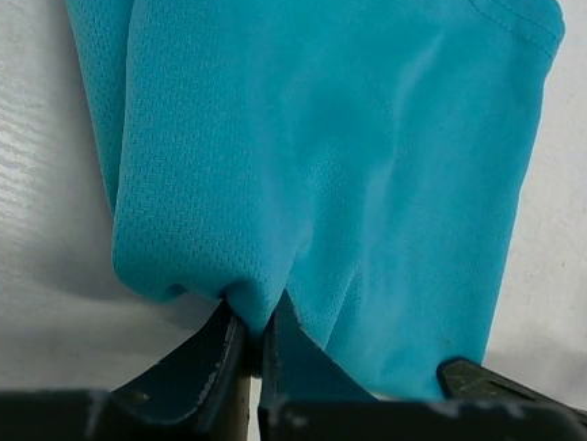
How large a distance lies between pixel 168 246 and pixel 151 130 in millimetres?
29

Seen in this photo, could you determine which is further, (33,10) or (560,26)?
(560,26)

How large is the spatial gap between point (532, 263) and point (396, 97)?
139 millimetres

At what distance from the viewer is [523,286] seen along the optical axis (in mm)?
287

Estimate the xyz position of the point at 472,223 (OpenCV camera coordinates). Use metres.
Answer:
(0.081, 0.001, 0.244)

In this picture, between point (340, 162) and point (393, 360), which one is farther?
point (393, 360)

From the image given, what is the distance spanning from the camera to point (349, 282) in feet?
0.604

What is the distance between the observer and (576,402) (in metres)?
0.323

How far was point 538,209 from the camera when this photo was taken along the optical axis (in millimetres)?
295

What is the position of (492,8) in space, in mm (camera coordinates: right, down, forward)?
(91, -96, 246)

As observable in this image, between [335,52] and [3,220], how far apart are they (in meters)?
0.123

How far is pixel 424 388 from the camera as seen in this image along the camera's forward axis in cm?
22.6

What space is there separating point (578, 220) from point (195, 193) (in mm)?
273

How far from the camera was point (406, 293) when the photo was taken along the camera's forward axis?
0.218 m

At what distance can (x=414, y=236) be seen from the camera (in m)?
0.222

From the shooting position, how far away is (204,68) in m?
0.143

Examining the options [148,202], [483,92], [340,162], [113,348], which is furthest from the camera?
[483,92]

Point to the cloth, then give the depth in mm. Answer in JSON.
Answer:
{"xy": [326, 107], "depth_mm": 189}
